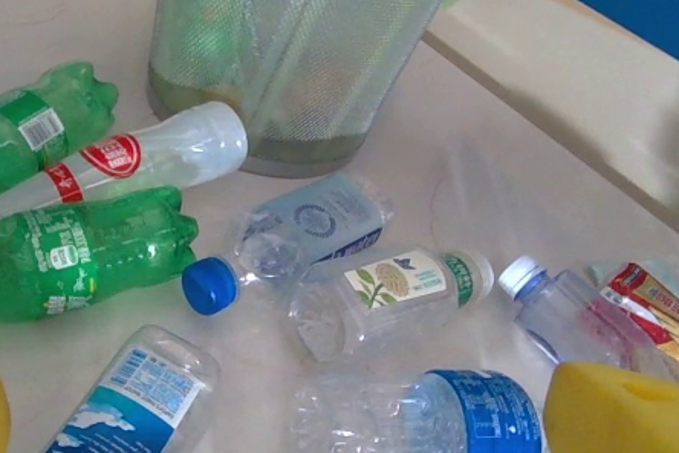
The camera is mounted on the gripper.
If the gripper's shell got scuffed by the light-blue-labelled bottle located at (x=334, y=218), which side, left or right in the camera's view, would the scuff most likely be on? Answer: right
To reach the crushed green bottle located at (x=52, y=260) from the image centre, should the gripper move towards or away from the image's left edge? Answer: towards
If the image were flipped so that up becomes down, which side of the light-blue-labelled bottle located at (x=334, y=218) would the crushed green bottle located at (x=52, y=260) be on, right or left? Answer: left
